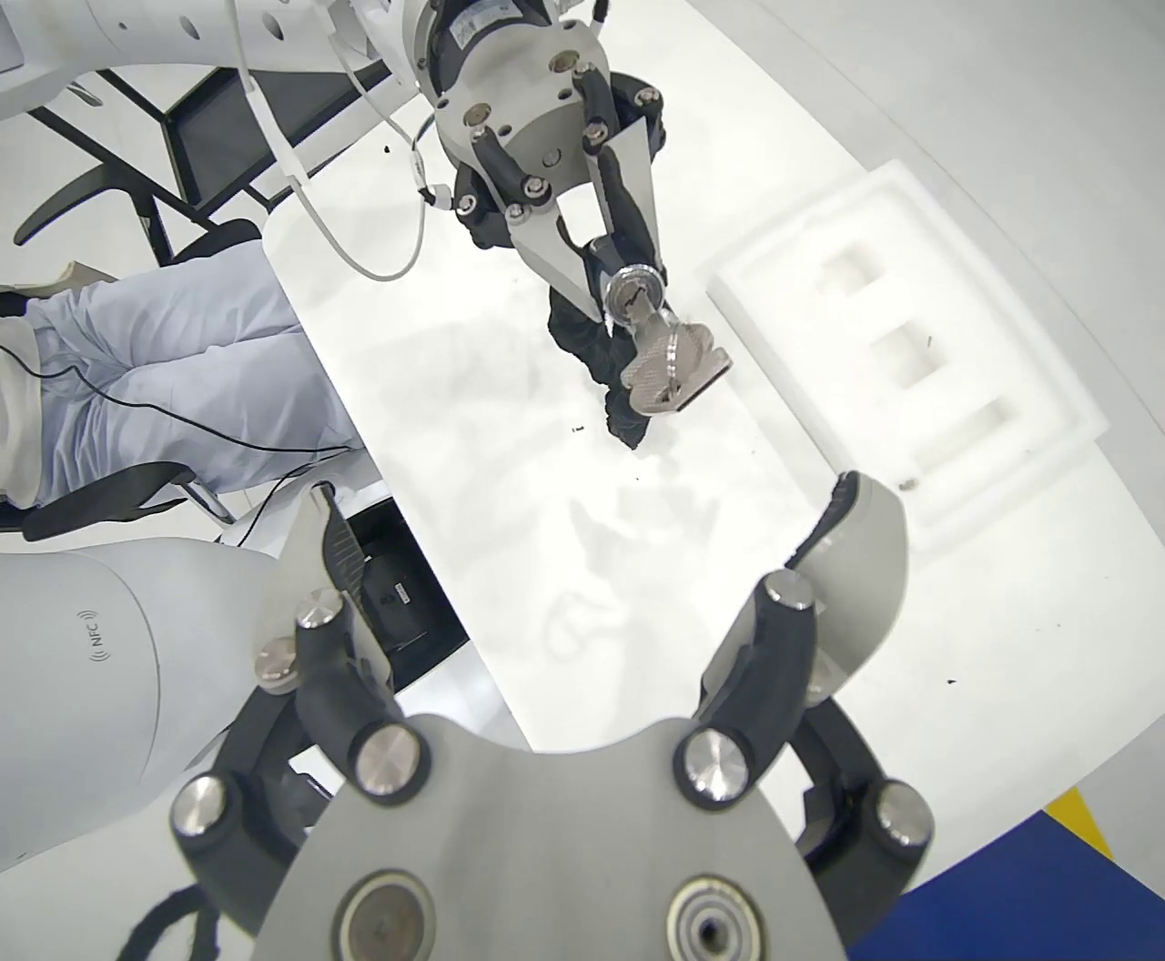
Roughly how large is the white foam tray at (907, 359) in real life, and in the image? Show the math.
True size: about 32.4 cm
Edge pixels: (802, 211), (1013, 503)
Size in the image = sqrt((1013 - 802)^2 + (503 - 211)^2) = 360 px
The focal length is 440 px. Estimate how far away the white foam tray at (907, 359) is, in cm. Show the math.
Depth = focal length * true size / size in the image = 440 * 32.4 / 360 = 39.6 cm
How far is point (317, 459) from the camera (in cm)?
72.1
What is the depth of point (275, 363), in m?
0.615
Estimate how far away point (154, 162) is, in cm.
159.2
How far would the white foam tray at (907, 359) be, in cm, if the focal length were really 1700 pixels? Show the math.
Depth = focal length * true size / size in the image = 1700 * 32.4 / 360 = 153.0 cm
